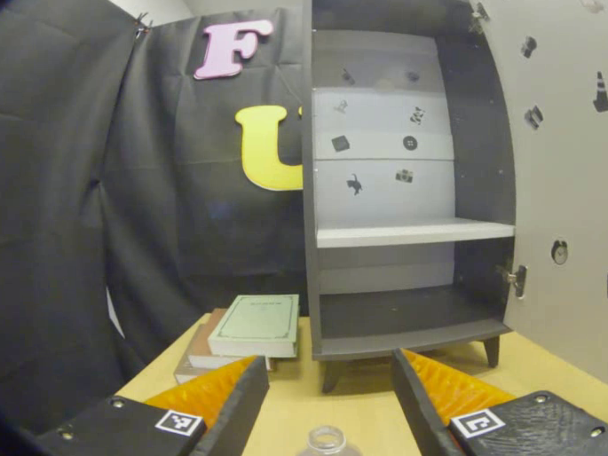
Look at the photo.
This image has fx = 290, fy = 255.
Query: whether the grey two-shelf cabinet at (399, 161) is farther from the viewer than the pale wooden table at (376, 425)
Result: Yes.
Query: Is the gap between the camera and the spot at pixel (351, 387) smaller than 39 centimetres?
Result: No.
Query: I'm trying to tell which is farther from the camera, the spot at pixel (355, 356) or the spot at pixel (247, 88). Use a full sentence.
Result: Depth comparison of the spot at pixel (355, 356) and the spot at pixel (247, 88): the farther is the spot at pixel (247, 88).
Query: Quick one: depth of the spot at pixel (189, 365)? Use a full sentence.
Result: As far as I can tell, the spot at pixel (189, 365) is 52.7 centimetres from the camera.
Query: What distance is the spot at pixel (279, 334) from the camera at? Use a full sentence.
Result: Looking through the camera, the spot at pixel (279, 334) is about 55.0 centimetres away.
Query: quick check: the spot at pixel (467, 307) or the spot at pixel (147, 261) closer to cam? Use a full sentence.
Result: Of the spot at pixel (467, 307) and the spot at pixel (147, 261), the lower depth value goes to the spot at pixel (467, 307).
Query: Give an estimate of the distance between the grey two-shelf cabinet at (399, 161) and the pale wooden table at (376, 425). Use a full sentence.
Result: A straight line from the grey two-shelf cabinet at (399, 161) to the pale wooden table at (376, 425) would be 69.0 centimetres long.
